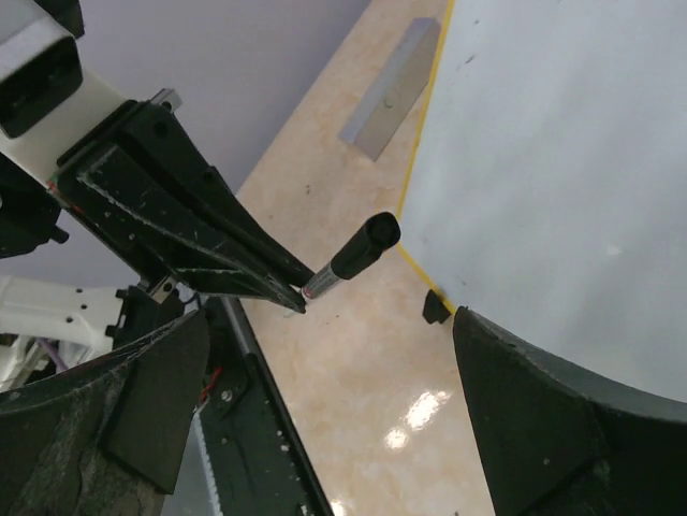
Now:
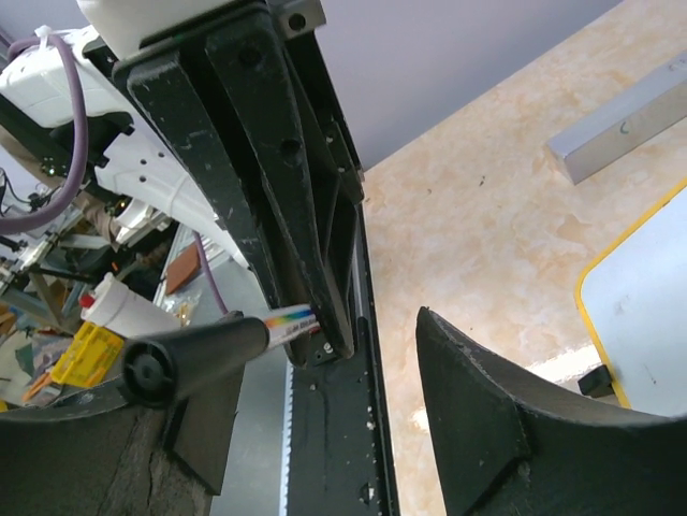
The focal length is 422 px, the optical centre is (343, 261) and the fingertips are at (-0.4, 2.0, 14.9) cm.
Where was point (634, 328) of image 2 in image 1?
[439, 248]
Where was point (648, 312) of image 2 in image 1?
[440, 230]
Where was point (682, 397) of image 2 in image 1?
[490, 287]
